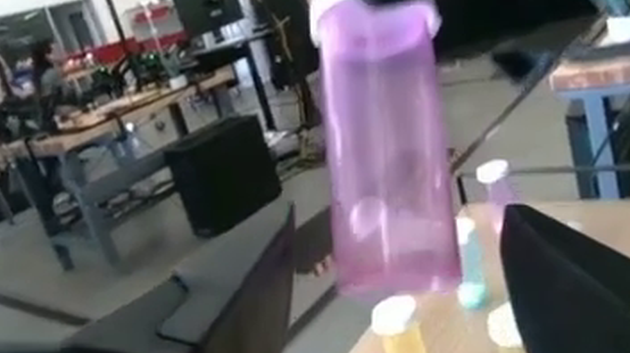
Along the viewing direction, how far away is point <591, 344>, in m? Leave out the unit.
Answer:
0.07
What's the z-distance of point <24, 259> from the camera, in m? Leave out the unit.
Answer:
3.94
how far away is point <136, 271> from the camera in this shot
In m, please. Leave out the unit.
Answer:
3.23
Please report the distance between the lens and point <88, 104>. In m, please. Leave out the unit.
Answer:
3.61
Estimate the distance from the camera to point <79, 123>. In m, please. Leave out the unit.
Answer:
3.18
Please give distance of point <88, 104> from point <136, 271>. In m, please. Leave out the unit.
Answer:
1.12
Point <72, 264>: more than 6 meters from the lens or not? True or false?
Answer:
False.
Point <132, 225> is how far from the camera, in m? Leave out the unit.
Answer:
4.00
